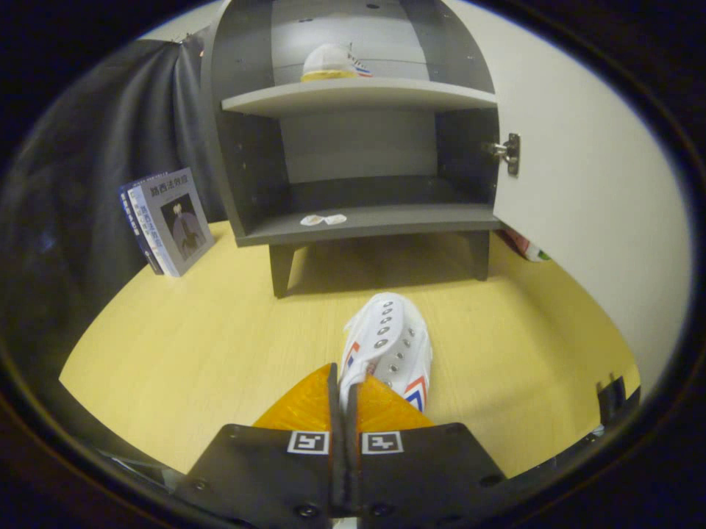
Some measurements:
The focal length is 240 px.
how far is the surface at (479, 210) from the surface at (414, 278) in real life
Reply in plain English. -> The Euclidean distance from the surface at (414, 278) to the surface at (479, 210) measures 0.155 meters.
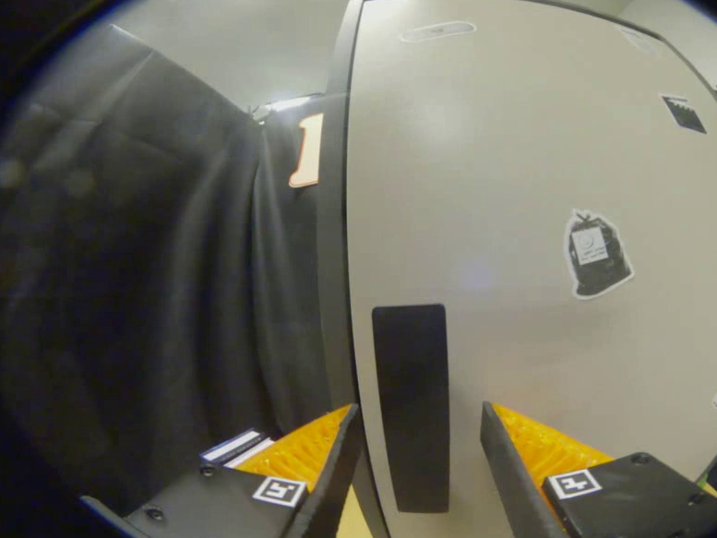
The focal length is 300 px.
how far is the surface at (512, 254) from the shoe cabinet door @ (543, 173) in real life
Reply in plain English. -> The Euclidean distance from the shoe cabinet door @ (543, 173) to the surface at (512, 254) measures 0.053 meters.
